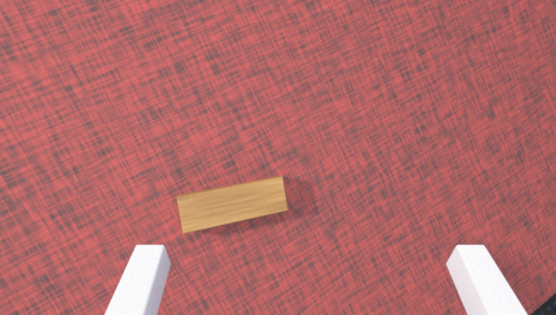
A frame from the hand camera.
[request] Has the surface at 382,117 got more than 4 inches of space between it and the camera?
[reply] yes
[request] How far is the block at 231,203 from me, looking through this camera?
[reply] 8.4 inches
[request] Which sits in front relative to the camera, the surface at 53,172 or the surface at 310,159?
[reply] the surface at 53,172
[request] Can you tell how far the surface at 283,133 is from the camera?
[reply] 9.2 inches
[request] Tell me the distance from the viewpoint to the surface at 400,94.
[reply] 10.2 inches
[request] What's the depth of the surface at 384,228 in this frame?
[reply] 10.1 inches
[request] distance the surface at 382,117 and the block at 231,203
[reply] 5.1 inches
